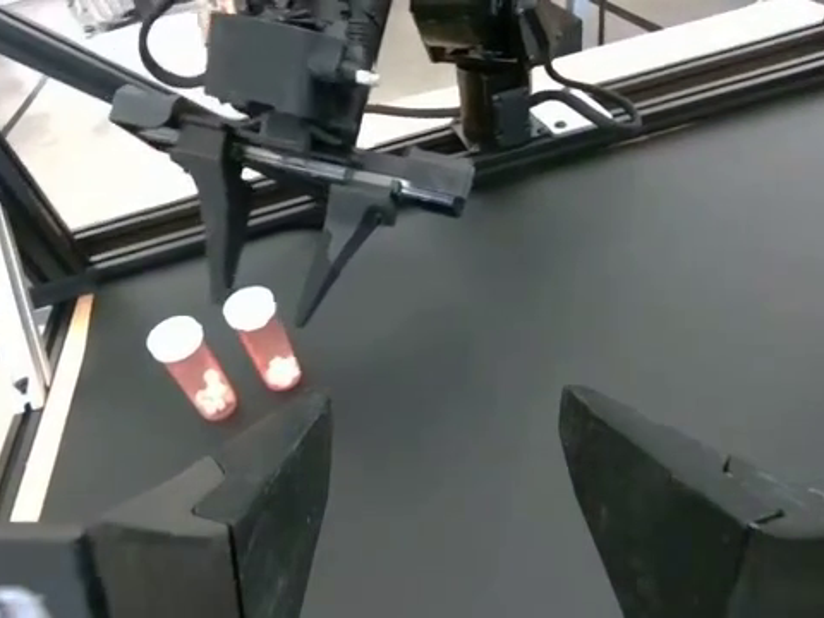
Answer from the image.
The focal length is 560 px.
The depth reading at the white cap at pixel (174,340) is 28.3 centimetres.
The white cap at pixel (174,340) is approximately 2.7 centimetres in width.
